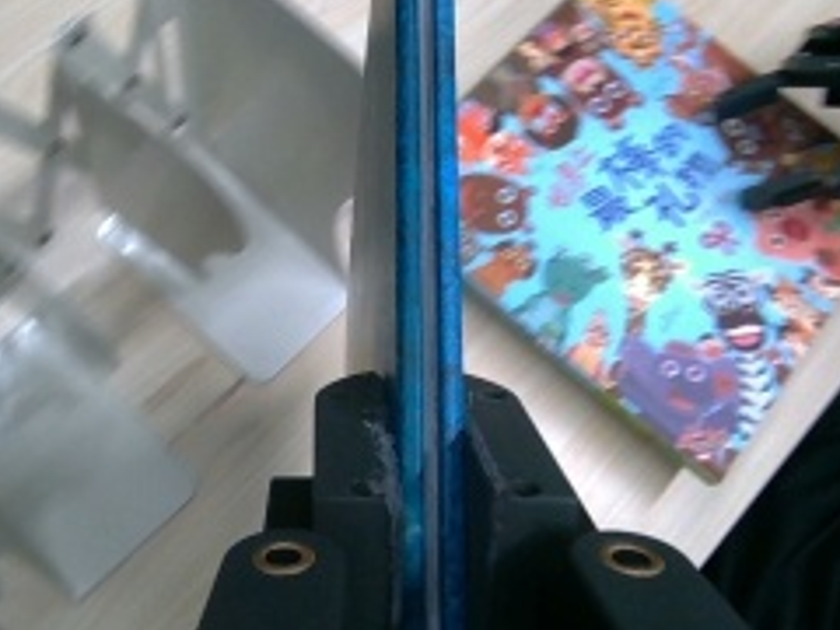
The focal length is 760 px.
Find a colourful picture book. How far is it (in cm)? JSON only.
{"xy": [673, 288], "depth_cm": 45.3}
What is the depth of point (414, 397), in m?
0.088
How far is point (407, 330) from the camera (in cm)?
8.9
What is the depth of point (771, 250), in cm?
47.1
